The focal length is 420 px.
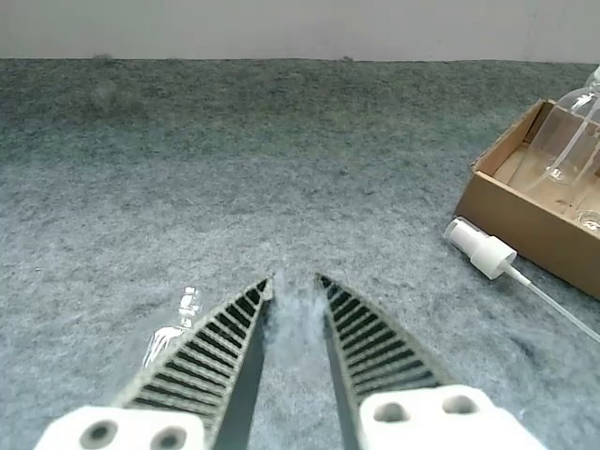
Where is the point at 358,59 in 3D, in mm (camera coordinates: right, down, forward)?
(69, -189, 494)

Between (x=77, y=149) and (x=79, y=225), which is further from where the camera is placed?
(x=77, y=149)

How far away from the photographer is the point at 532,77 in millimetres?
563

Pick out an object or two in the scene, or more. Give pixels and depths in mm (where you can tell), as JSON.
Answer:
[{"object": "grey counter", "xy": [280, 141], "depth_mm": 376}, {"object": "clear uncapped bottle", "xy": [170, 335]}]

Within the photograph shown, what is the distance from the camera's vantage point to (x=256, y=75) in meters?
0.460

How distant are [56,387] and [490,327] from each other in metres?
0.236

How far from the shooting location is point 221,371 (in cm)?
9.6

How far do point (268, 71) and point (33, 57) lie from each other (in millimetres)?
233

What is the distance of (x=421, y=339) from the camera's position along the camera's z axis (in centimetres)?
24.4

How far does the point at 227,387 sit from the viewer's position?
91 mm

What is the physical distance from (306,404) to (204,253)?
0.367 feet

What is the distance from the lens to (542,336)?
10.16 inches

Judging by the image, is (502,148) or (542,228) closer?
(542,228)

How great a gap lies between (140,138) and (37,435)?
0.768ft

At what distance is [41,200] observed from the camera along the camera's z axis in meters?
0.283

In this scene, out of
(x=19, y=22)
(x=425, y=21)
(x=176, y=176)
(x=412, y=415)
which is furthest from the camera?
(x=425, y=21)

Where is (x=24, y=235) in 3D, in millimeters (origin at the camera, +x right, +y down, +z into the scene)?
(-167, 8, 259)

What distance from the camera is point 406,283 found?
27.3 centimetres
